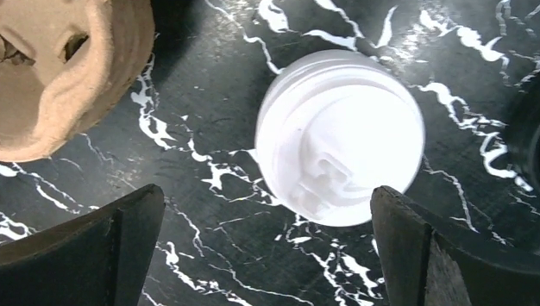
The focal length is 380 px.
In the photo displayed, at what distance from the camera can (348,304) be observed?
11.62 inches

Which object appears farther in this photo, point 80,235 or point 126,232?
point 126,232

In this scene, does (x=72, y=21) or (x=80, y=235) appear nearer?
(x=80, y=235)

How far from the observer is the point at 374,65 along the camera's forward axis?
198 millimetres

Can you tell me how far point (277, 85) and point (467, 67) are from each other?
0.11 m

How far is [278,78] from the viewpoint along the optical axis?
8.66 inches

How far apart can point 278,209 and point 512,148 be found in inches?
6.10

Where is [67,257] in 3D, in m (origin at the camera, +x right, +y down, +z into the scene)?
(-0.045, 0.023, 0.086)

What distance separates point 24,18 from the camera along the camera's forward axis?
0.610 feet

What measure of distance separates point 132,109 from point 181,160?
4.6 centimetres

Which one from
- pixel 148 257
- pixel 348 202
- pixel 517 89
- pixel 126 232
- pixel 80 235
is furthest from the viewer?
pixel 517 89

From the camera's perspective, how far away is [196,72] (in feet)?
0.76

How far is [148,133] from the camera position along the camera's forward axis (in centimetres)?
25.2

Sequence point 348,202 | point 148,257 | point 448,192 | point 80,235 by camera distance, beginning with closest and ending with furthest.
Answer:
point 80,235
point 148,257
point 348,202
point 448,192

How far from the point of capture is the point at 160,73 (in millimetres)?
234

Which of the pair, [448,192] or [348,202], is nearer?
[348,202]

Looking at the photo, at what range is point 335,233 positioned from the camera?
0.27m

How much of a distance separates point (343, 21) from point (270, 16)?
42 mm

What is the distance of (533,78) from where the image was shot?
20.9 centimetres

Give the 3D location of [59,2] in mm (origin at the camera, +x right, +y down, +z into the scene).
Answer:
(-100, -72, 180)

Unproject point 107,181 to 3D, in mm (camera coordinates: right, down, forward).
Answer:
(-116, 20, 271)

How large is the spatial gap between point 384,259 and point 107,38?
0.13 m

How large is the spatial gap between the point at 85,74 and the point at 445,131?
0.20 meters
